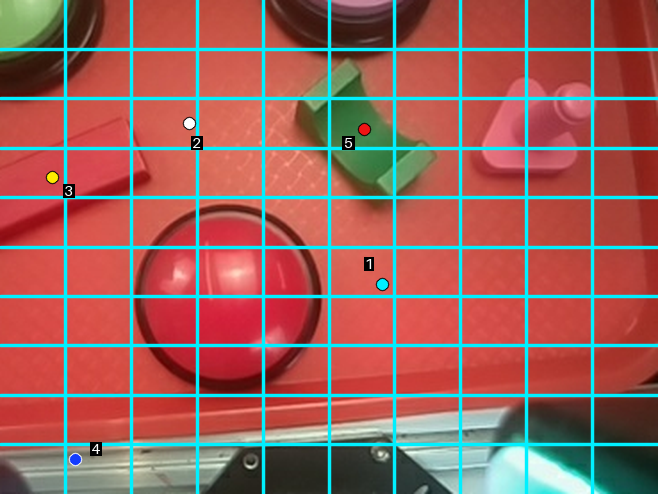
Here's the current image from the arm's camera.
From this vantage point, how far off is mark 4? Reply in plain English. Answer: From the look of it, mark 4 is 26.5 cm from the camera.
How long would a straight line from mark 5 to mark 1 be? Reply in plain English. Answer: Taking depth into account, mark 5 and mark 1 are 7.5 cm apart.
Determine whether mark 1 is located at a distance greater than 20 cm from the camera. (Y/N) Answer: Y
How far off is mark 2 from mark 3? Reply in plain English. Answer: In the real scene, mark 3 and mark 2 are separated by 7.1 cm, point to point.
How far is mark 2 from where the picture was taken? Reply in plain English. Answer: The distance between the lens and mark 2 is 29.1 cm.
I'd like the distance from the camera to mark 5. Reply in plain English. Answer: Looking through the camera, mark 5 is about 28.9 cm away.
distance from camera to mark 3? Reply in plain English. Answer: Mark 3 sits 26.5 cm from the camera.
